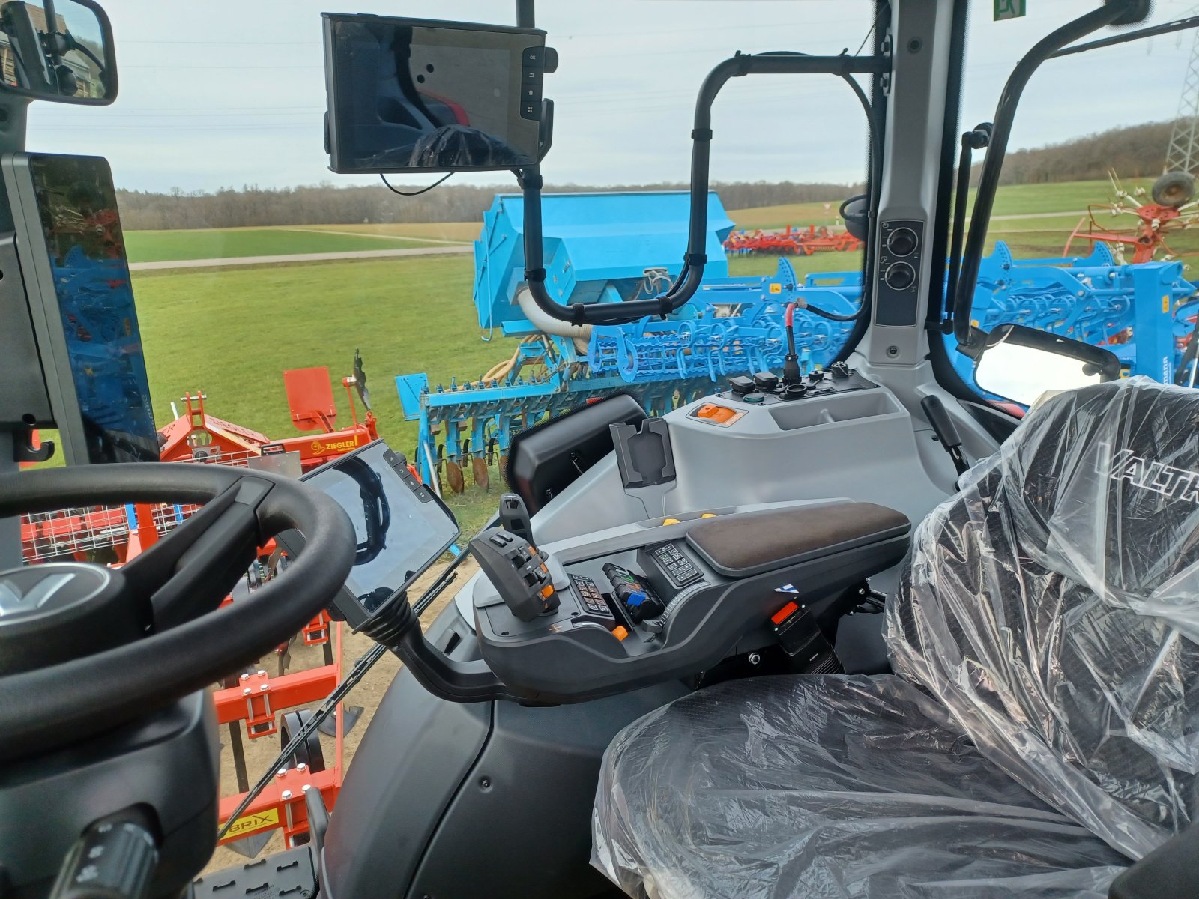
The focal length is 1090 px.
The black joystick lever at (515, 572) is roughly 0.07 metres across.
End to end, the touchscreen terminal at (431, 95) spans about 0.29 metres.
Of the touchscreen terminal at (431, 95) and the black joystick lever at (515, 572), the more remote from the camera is the touchscreen terminal.
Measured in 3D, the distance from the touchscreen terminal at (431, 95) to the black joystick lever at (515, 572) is 0.69 metres.
